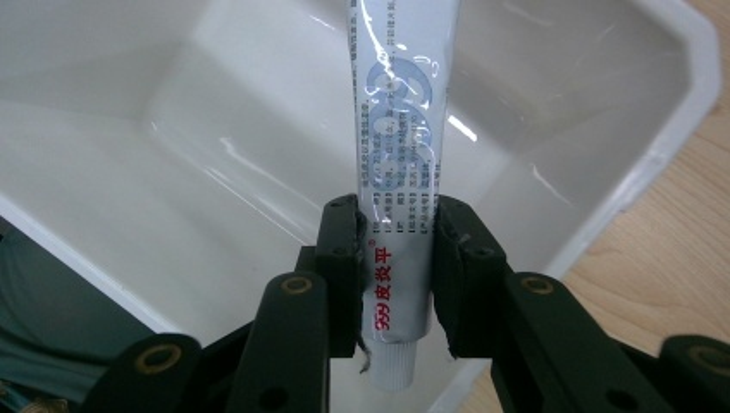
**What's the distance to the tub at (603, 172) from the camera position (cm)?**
That's 12.1 cm.

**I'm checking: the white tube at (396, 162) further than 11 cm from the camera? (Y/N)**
N

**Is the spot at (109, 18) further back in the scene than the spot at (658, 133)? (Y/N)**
Y

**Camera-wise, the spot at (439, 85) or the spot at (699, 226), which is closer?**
The spot at (439, 85) is in front.

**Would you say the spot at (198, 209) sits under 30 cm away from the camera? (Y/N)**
Y

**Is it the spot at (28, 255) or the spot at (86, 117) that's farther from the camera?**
Looks like the spot at (28, 255).

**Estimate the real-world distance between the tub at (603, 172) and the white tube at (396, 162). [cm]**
Roughly 7.7 cm in a straight line.

